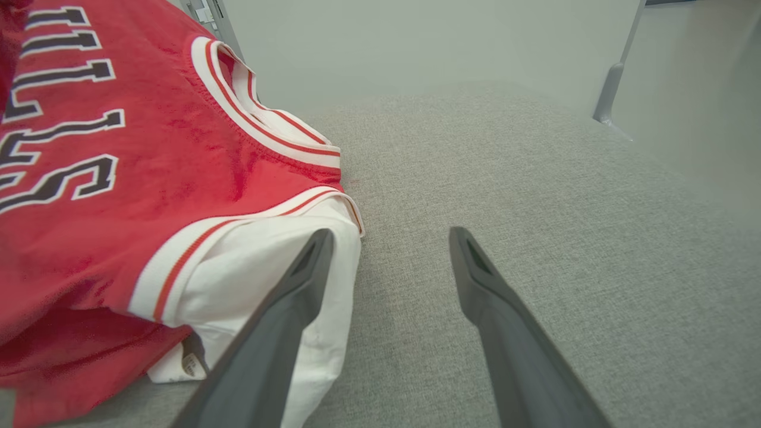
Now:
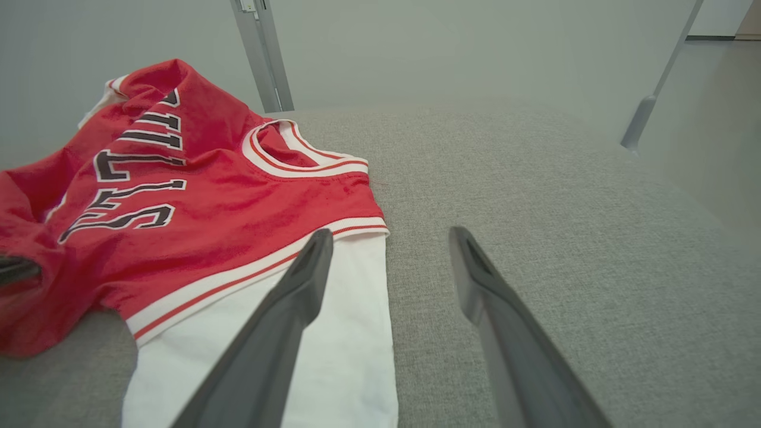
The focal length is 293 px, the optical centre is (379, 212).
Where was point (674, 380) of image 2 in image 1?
[647, 341]
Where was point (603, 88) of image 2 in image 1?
[571, 61]
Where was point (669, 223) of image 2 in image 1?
[635, 188]
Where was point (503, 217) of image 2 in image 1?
[472, 200]
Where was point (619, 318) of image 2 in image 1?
[590, 286]
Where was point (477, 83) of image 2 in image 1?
[445, 69]
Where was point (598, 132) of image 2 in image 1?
[563, 106]
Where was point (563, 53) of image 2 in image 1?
[527, 30]
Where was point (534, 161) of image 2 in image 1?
[500, 141]
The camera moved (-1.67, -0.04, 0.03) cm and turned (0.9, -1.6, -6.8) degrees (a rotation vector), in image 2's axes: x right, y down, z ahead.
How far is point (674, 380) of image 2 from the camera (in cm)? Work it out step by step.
Same point in image 1: (647, 341)
Lens distortion: too large to triangulate
Depth by eye ≈ 14.3 cm
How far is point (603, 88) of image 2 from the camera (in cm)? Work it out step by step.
Same point in image 1: (571, 61)
Lens distortion: small
Without the rotation = (571, 61) rotated by (-0.9, 1.6, 6.8) degrees = (598, 88)
Disparity in x = 598 - 603 = -5 px, too small to triangulate
Depth by eye ≈ 75.5 cm
